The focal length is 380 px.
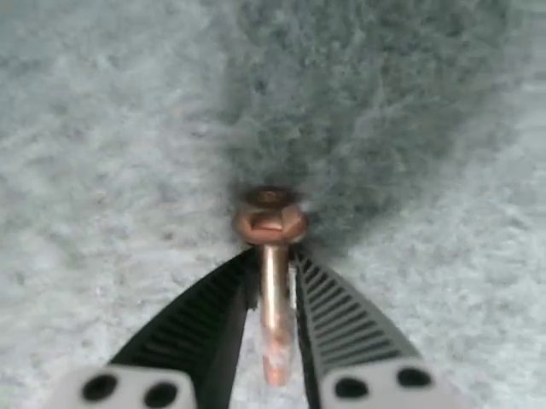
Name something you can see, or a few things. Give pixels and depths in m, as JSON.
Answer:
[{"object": "copper hex-head bolt", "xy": [271, 223], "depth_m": 0.111}]

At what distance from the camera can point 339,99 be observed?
0.357 feet

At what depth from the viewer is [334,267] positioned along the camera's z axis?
134mm

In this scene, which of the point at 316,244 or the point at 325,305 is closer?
the point at 325,305

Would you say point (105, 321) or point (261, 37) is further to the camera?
point (105, 321)

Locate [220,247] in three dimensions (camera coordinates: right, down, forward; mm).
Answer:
(-18, 15, 132)

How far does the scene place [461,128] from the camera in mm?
111

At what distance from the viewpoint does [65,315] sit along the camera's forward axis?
0.149 m

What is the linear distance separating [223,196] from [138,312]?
0.061 meters

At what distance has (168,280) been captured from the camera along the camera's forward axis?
5.49 inches

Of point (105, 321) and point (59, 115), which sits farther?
point (105, 321)

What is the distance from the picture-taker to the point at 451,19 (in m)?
0.099

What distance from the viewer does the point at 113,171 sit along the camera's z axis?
0.400 ft

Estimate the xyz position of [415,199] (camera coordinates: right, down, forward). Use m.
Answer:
(0.044, -0.001, 0.121)

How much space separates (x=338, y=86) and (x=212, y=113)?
37mm

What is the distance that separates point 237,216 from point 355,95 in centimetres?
5.0

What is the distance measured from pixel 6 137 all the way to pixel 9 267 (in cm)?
5.1

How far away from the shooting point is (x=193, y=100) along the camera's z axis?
0.364 feet
